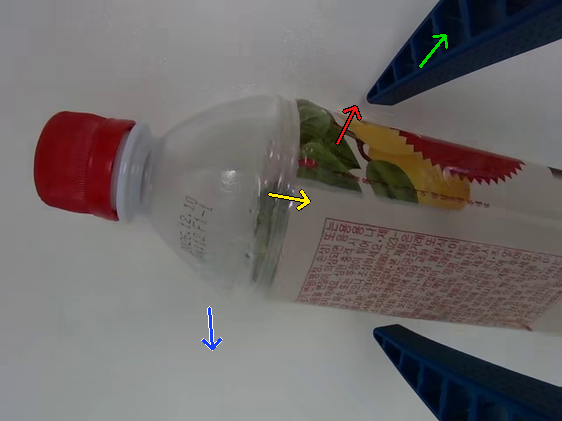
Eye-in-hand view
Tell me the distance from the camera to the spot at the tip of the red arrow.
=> Around 13.1cm.
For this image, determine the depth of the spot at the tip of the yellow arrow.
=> I'd say 8.8cm.
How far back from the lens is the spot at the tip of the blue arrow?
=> About 17.5cm from the camera.
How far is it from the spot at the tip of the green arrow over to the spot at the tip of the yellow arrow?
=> About 6.2cm.
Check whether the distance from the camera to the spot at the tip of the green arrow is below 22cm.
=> yep
